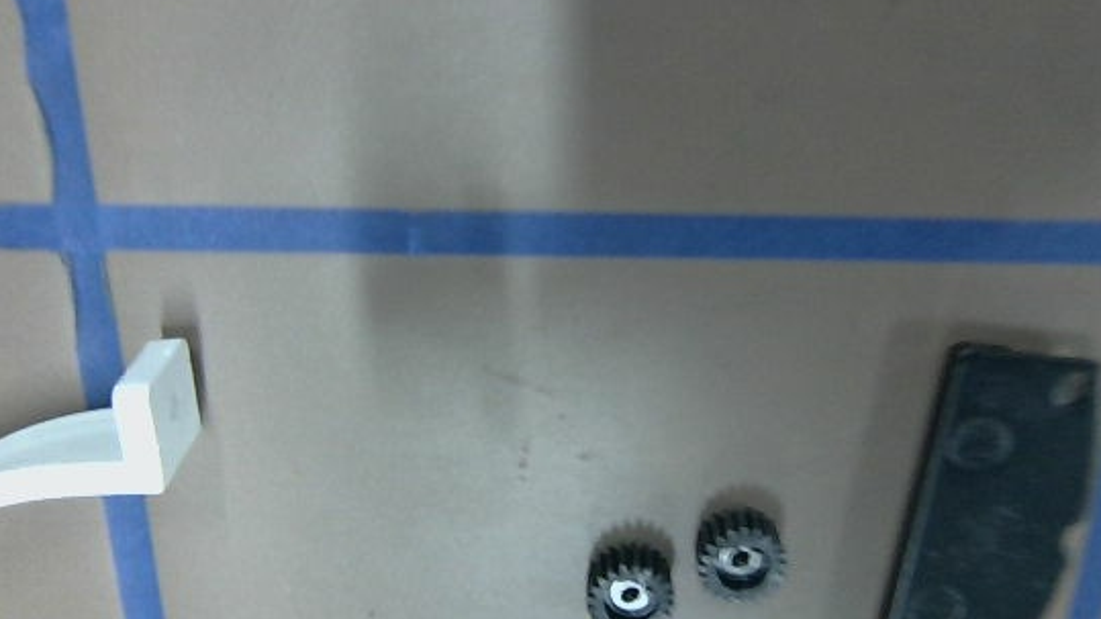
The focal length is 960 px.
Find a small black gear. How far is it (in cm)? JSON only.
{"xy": [742, 552], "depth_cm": 23.6}
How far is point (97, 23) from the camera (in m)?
0.191
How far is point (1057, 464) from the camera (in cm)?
22.7
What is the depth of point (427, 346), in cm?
21.9
